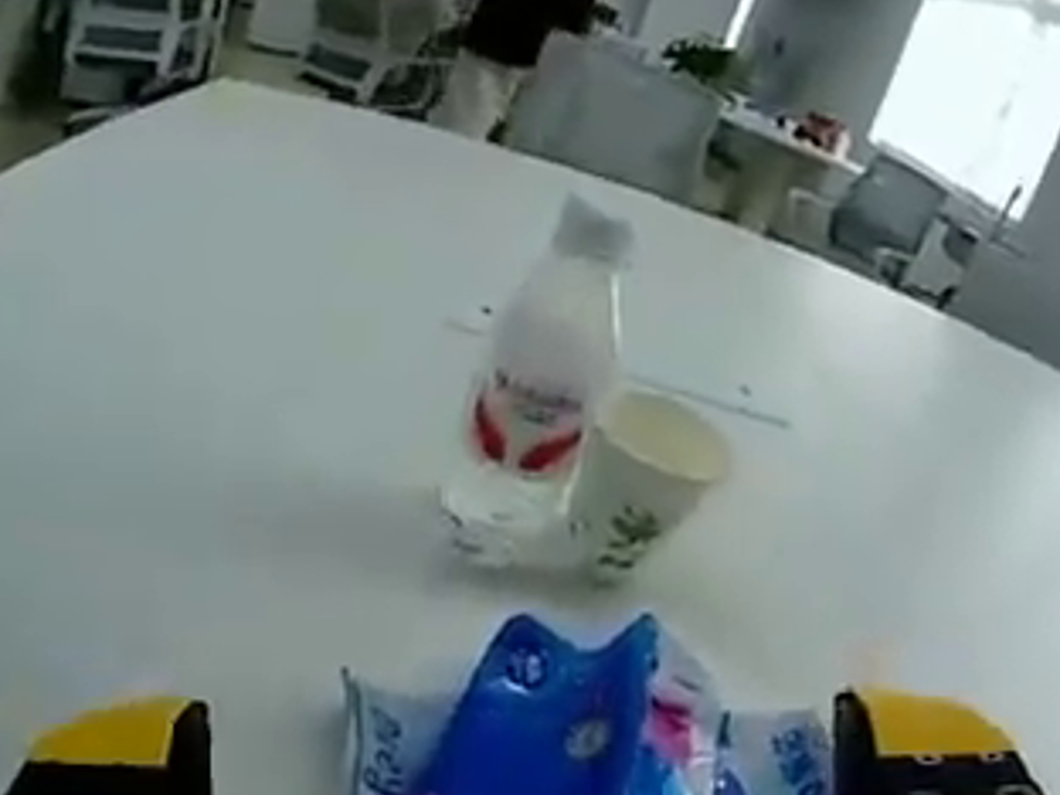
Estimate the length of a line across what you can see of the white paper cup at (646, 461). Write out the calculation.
Real size ≈ 8.7 cm
Opposite edges: (573, 535), (695, 413)
Size in the image = √((695 − 573)² + (535 − 413)²) = 173 px
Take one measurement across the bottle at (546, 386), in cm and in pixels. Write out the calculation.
Real size ≈ 4.9 cm
Opposite edges: (483, 363), (598, 405)
Size in the image = √((598 − 483)² + (405 − 363)²) = 122 px
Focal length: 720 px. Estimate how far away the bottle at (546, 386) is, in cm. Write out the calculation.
Depth = focal length × real size / size in the image = 720 × 4.9 / 122 = 28.9 cm
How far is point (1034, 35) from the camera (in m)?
2.633
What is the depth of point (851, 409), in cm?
63.6
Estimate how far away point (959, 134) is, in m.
3.219
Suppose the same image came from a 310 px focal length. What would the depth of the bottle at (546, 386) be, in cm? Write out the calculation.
Depth = focal length × real size / size in the image = 310 × 4.9 / 122 = 12.5 cm
